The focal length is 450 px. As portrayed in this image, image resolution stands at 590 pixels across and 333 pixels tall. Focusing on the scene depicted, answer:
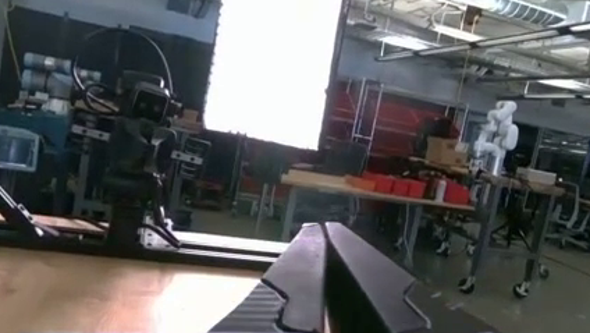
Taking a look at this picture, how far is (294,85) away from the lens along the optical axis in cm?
174.0

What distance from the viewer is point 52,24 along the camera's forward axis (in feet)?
11.017

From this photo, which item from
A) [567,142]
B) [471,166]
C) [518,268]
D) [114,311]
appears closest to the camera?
[114,311]

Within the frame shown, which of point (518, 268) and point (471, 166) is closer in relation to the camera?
point (471, 166)

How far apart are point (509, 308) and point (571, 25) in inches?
78.73

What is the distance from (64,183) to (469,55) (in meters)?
3.006

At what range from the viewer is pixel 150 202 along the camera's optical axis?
73.8 cm

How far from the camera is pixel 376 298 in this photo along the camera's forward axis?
6.9cm

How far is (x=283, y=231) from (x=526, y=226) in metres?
1.917

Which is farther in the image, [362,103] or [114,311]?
[362,103]

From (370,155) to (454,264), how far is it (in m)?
1.694

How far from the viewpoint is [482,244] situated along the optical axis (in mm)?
3067

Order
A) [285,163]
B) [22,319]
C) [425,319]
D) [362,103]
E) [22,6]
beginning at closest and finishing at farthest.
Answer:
[425,319] → [22,319] → [285,163] → [362,103] → [22,6]

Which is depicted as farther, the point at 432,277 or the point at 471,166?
the point at 432,277

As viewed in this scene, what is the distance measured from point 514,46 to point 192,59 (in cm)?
240.6

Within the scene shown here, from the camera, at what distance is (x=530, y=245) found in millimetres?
3597

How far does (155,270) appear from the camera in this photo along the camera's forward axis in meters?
0.702

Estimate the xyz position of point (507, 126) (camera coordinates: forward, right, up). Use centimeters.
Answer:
(235.3, 108.7, 20.7)

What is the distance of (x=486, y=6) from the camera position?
2.970m

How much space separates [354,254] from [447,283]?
386.8 centimetres

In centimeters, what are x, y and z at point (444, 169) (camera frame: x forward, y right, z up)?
(258.9, 84.3, -1.6)

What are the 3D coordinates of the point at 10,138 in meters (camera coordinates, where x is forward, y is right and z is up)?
(1.994, -1.303, 0.127)

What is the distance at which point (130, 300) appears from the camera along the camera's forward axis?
584 millimetres
